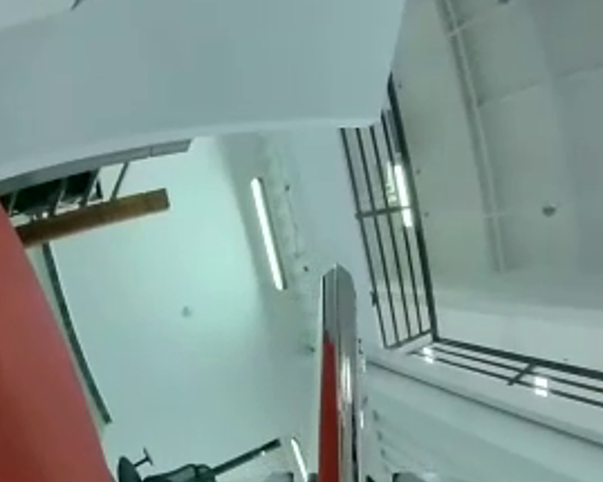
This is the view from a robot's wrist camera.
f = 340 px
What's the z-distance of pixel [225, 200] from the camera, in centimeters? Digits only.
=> 389.8
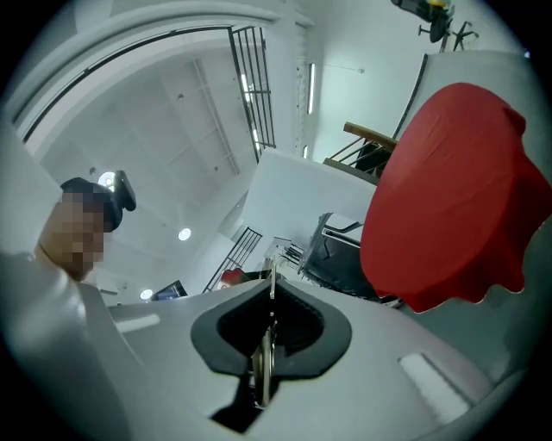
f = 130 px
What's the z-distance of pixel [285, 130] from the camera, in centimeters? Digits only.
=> 280.1
